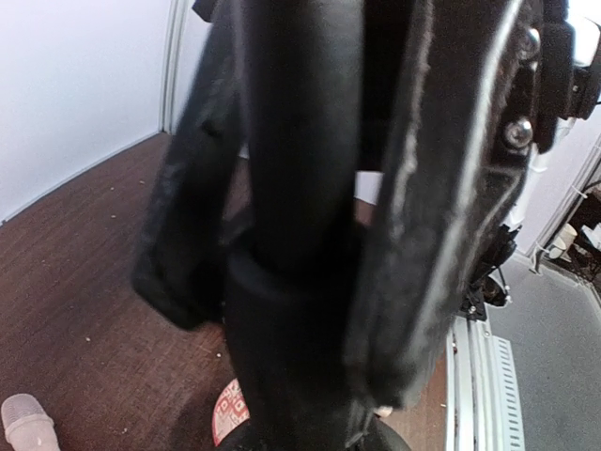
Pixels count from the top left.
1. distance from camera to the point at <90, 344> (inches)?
10.8 in
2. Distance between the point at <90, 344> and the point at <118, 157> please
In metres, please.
0.449 m
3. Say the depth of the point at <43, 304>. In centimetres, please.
28.5 cm
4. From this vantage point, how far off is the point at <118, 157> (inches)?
22.8 in
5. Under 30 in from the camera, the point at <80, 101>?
yes
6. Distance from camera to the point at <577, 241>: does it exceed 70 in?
no
